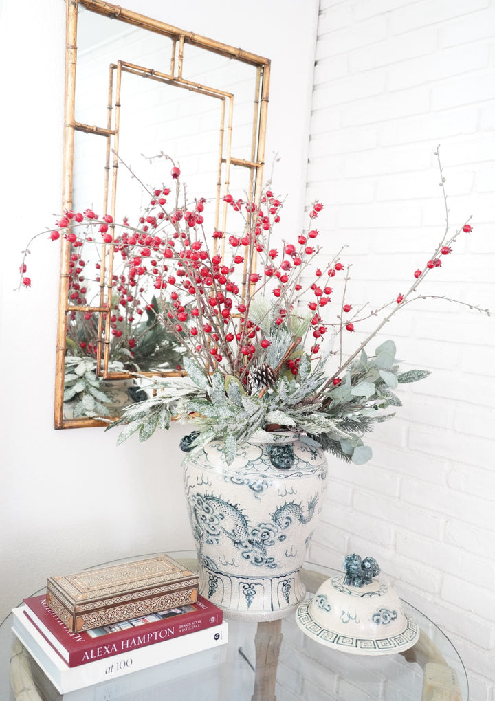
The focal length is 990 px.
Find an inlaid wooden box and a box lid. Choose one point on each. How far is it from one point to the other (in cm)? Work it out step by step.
Inlaid wooden box: pixel (120, 592), depth ≈ 163.3 cm
Box lid: pixel (119, 580), depth ≈ 167.9 cm
Gap across the image ≈ 1.2 cm
Depth gap = 167.9 - 163.3 = 4.6 cm
Total distance = √(gap across the image² + depth gap²) = √(1.2² + 4.6²) = 4.8 cm
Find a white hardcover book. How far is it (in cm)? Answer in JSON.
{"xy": [115, 661], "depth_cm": 158.3}
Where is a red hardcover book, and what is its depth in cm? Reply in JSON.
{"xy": [119, 631], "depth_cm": 160.3}
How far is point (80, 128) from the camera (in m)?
1.950
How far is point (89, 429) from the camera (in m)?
2.078
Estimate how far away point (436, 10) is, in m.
2.081
